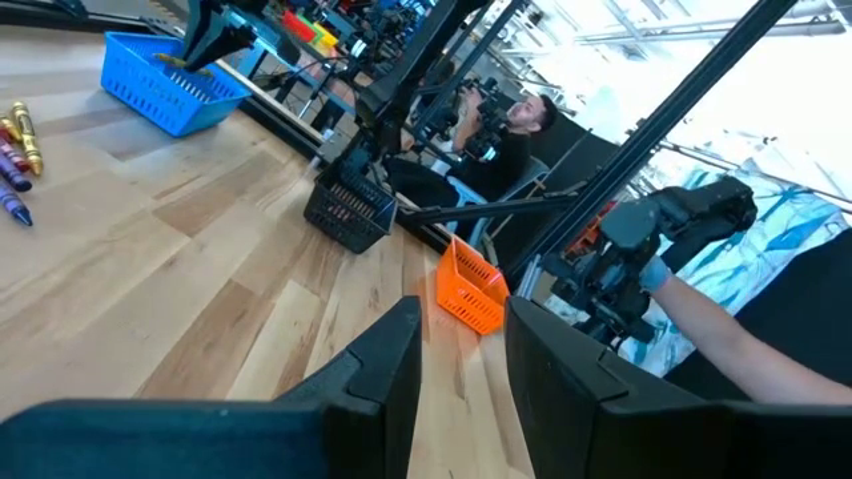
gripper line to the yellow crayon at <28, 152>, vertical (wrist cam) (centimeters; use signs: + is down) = -1.1
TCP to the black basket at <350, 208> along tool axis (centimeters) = 41.2
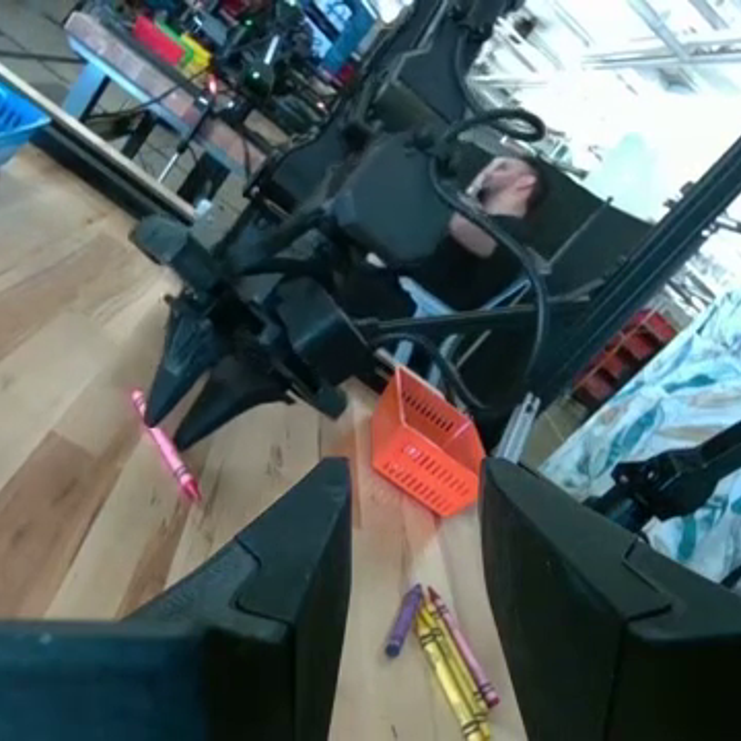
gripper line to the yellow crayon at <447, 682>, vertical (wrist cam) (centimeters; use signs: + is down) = +27.6
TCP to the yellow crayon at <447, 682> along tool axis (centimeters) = 23.8
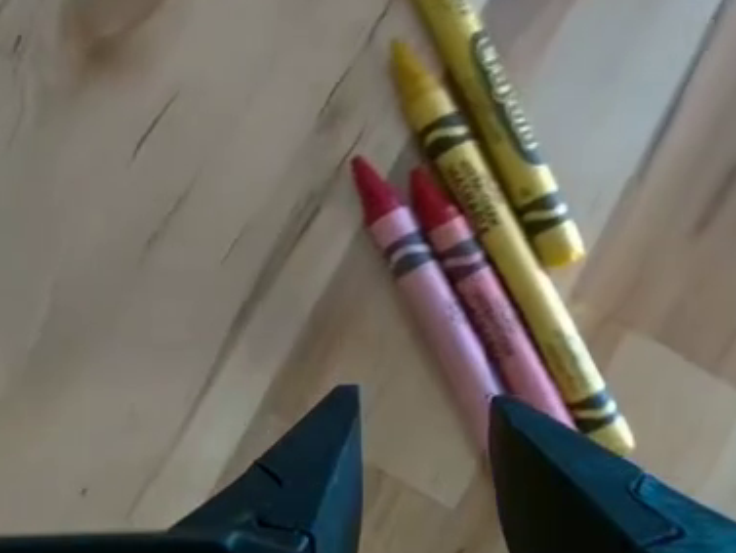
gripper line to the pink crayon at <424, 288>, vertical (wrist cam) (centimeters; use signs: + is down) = -1.5
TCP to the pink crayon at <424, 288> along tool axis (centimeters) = 2.7
